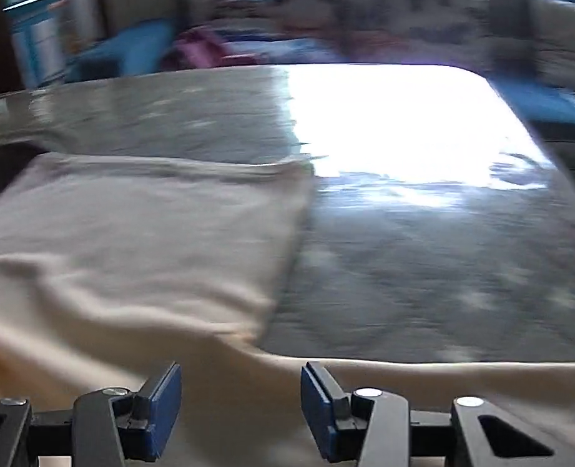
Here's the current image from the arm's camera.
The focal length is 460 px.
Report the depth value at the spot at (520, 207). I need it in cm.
around 33.6cm
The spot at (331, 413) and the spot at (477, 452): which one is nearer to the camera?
the spot at (477, 452)
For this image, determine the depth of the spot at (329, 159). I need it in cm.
around 40.1cm
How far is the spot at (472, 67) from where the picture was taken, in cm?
around 171.2cm
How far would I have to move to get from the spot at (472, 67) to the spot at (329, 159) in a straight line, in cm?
around 162.0cm
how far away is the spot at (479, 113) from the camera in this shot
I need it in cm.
around 48.8cm
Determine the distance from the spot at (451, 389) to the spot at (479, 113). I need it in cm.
around 37.6cm
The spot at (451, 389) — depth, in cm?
around 20.9cm
